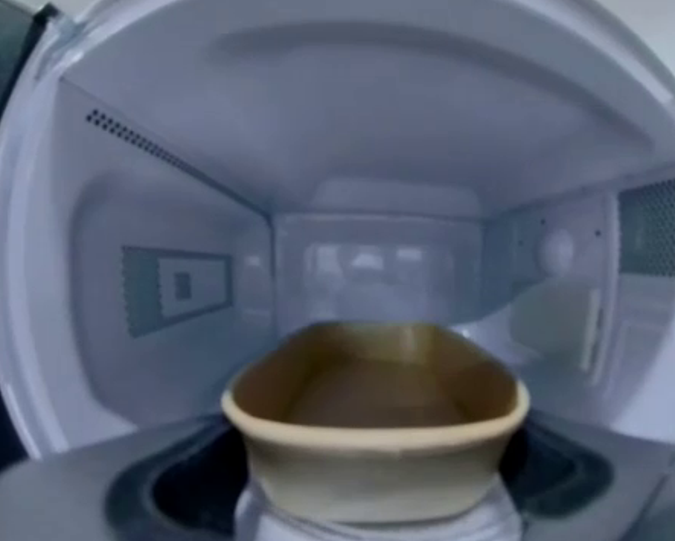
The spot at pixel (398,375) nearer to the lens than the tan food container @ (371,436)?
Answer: no
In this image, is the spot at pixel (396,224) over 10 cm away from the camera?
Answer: yes
